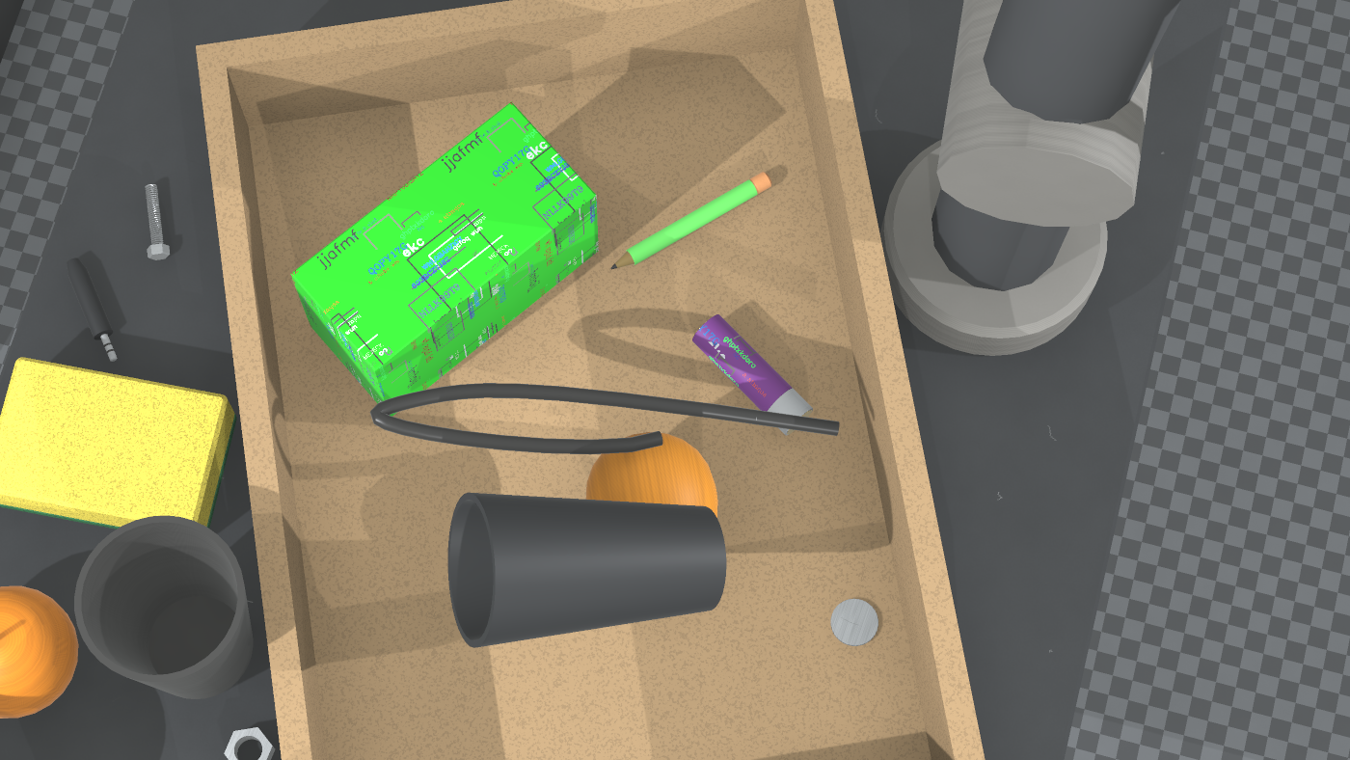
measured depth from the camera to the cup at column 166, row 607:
1.2 metres.
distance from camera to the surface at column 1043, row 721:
1.2 metres.
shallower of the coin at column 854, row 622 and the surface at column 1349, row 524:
The coin at column 854, row 622.
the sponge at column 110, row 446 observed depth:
1.2 metres.
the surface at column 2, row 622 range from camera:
1.2 metres.
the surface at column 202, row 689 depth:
1.2 metres.
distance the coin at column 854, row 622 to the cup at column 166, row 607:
0.3 metres.
